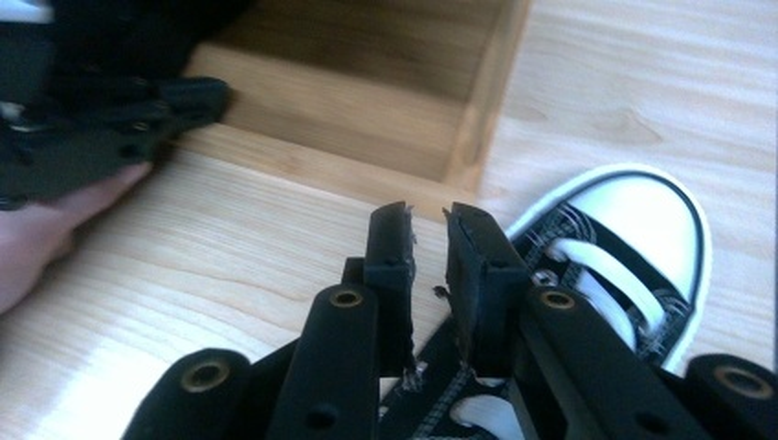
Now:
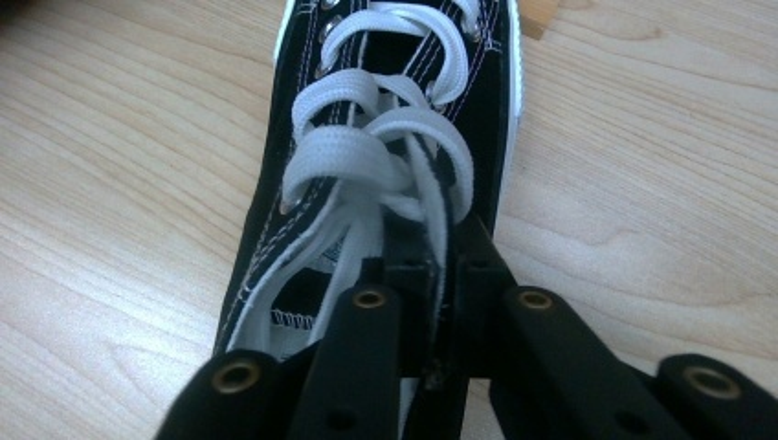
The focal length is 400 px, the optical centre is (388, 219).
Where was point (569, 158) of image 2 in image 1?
hidden
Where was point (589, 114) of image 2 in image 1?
hidden
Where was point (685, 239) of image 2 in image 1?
hidden
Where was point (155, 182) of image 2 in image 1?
hidden
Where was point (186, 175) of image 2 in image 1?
hidden
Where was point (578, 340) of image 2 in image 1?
on the gripper
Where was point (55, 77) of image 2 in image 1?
[94, 320]
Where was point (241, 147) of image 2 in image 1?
hidden
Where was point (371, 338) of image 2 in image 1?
on the gripper
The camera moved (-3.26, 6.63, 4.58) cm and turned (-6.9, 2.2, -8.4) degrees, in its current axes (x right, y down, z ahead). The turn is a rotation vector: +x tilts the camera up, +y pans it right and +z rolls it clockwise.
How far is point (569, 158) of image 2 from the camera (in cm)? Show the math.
Same point in image 1: hidden, so can't triangulate
Depth ≈ 16.5 cm
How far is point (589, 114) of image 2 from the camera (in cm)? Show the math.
Same point in image 1: hidden, so can't triangulate
Depth ≈ 17.0 cm
